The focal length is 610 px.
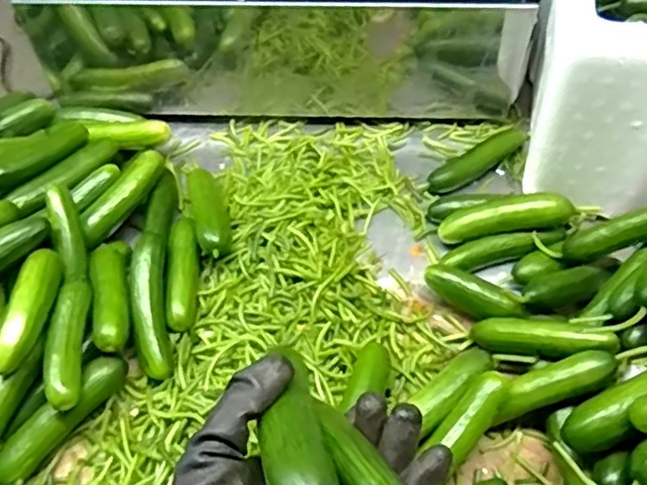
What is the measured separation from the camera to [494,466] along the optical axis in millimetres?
457

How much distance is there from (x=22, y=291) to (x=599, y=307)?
441mm

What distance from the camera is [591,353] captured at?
43.9 centimetres

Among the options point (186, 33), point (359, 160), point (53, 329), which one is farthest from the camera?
point (186, 33)

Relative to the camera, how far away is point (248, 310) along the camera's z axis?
508 millimetres

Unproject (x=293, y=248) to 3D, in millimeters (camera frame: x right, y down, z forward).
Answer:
(-26, 5, 544)

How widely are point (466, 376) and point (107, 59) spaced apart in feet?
1.655

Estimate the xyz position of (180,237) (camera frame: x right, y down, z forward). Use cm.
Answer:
(-12.6, -0.4, 54.0)

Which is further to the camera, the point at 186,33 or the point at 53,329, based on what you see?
the point at 186,33

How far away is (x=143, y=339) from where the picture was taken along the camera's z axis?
483mm

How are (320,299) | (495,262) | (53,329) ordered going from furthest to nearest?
(495,262) → (320,299) → (53,329)

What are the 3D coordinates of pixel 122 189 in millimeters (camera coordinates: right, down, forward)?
(-183, -48, 557)

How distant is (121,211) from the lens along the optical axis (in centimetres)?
55.6

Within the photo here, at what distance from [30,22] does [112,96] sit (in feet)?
0.397

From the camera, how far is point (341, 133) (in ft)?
2.160

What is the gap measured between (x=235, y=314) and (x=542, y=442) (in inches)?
10.29

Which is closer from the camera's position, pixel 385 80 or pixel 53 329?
pixel 53 329

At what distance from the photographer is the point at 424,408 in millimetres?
455

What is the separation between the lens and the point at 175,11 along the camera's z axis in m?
0.695

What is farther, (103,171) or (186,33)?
(186,33)

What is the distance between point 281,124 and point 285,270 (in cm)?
21.0

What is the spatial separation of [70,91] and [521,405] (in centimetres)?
55.6

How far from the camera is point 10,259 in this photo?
0.467 m
